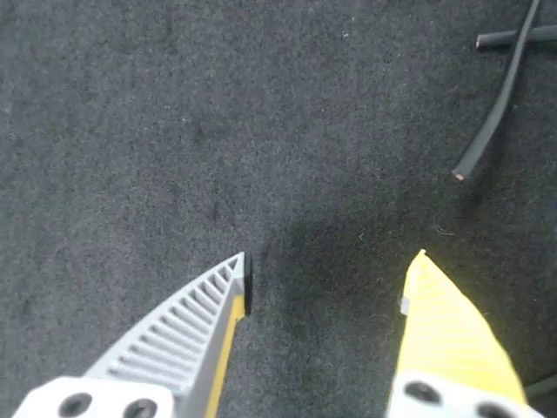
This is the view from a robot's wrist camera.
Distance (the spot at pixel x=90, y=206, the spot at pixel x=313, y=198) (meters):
0.086
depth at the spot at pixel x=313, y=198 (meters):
0.148
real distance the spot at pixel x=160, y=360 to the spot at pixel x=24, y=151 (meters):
0.115
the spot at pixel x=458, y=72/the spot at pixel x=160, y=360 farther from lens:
spot at pixel x=458, y=72
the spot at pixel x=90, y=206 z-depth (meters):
0.153
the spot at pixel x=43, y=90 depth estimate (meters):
0.155
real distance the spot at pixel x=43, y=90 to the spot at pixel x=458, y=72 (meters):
0.157
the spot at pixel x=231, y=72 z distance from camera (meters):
0.150
